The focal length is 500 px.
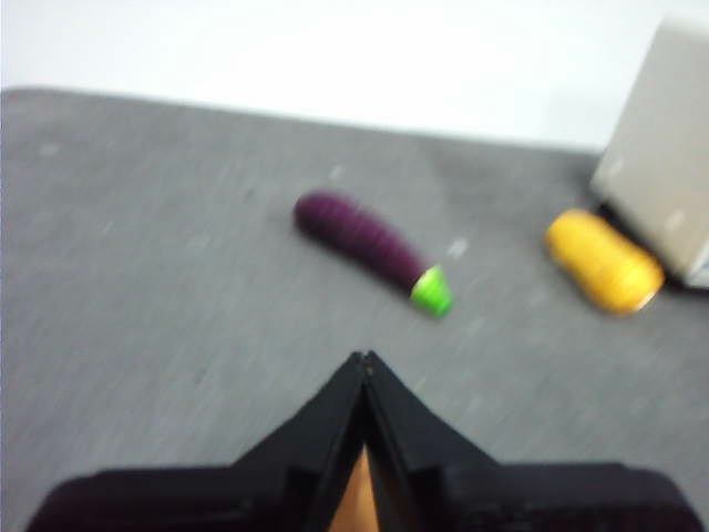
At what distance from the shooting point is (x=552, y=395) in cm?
32.7

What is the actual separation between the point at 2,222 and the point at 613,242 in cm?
51.0

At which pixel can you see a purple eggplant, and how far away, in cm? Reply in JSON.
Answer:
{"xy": [372, 249], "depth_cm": 40.0}

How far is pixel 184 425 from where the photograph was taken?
0.876 feet

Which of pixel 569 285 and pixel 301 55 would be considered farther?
pixel 301 55

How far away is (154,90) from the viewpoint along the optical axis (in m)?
0.692

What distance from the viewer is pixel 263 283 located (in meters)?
0.385

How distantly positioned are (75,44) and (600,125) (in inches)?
29.79

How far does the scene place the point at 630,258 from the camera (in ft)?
1.376

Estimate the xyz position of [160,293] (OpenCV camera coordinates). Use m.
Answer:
(-0.143, 0.019, 0.356)

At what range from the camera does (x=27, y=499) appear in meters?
0.222

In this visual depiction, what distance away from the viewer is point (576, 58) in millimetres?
725

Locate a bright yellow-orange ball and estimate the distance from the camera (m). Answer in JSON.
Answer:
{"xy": [603, 263], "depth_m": 0.422}

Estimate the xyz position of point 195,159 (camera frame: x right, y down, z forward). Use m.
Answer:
(-0.187, -0.120, 0.564)

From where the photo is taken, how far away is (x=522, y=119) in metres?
0.769

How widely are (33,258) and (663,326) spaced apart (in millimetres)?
490

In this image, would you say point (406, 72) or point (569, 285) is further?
point (406, 72)

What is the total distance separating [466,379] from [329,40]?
52.8cm
